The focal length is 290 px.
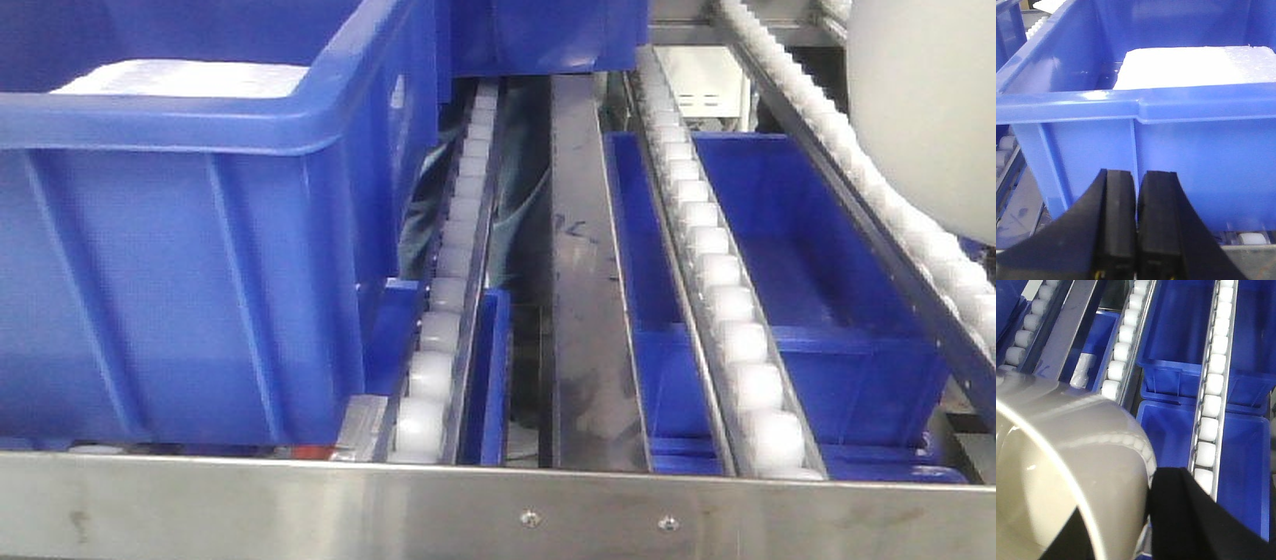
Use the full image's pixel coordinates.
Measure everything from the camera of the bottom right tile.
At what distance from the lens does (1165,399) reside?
812 millimetres

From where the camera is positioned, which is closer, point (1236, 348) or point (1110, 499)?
point (1110, 499)

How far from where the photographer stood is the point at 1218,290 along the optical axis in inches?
18.83

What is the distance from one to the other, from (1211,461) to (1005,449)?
0.888ft

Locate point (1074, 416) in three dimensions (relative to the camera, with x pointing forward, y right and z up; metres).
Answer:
(0.087, -0.018, 0.001)

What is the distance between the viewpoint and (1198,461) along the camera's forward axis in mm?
370

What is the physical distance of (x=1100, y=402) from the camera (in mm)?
113

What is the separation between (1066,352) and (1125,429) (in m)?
0.342

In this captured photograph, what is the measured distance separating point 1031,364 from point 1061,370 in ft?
0.285

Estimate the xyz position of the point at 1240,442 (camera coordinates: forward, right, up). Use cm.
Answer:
(85.6, 30.4, -6.6)

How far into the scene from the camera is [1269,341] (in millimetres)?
764

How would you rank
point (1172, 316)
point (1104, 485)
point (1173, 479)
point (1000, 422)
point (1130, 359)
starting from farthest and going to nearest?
point (1172, 316)
point (1130, 359)
point (1000, 422)
point (1173, 479)
point (1104, 485)

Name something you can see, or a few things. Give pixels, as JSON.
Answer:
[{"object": "white bin", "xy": [1040, 455]}]

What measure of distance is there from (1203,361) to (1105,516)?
15.24 inches

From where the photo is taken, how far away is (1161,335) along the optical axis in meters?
0.832

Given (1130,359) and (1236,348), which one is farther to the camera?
(1236,348)

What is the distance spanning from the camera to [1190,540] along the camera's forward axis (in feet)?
0.260

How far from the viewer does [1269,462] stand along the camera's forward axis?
0.706m
